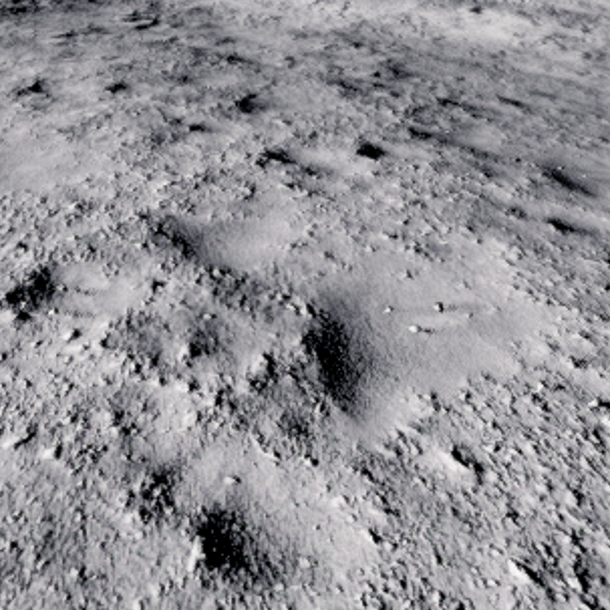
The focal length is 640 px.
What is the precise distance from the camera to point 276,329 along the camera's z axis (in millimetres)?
3731

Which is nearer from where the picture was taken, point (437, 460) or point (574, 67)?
point (437, 460)

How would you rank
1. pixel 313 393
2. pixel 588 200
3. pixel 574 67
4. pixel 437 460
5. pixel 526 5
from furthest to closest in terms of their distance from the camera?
pixel 526 5 > pixel 574 67 > pixel 588 200 > pixel 313 393 > pixel 437 460

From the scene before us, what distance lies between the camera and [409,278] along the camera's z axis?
171 inches

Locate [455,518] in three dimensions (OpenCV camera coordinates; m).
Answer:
(0.59, 0.85, 2.61)

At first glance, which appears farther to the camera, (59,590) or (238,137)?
(238,137)

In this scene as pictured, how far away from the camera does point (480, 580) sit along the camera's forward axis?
2.37m

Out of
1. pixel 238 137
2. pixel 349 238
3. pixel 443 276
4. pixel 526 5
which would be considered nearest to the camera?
pixel 443 276

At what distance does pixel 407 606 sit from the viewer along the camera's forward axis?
2.26 metres

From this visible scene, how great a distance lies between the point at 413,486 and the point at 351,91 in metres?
8.01

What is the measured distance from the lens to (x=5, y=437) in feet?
9.33

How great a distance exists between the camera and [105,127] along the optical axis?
7.13m

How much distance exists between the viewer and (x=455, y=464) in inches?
113

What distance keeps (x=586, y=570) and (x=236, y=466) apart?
1.40 meters

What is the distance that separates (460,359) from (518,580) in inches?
54.4

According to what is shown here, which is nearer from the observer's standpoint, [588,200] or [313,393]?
[313,393]

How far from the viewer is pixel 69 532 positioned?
95.7 inches

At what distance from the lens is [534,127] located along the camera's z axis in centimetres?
850

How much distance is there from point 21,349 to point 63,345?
8.8 inches

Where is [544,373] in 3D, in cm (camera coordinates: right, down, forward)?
(126, 36, 349)

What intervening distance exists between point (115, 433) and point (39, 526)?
0.56 m

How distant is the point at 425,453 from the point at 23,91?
7808mm

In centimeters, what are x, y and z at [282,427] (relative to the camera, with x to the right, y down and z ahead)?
(-11, 57, 301)
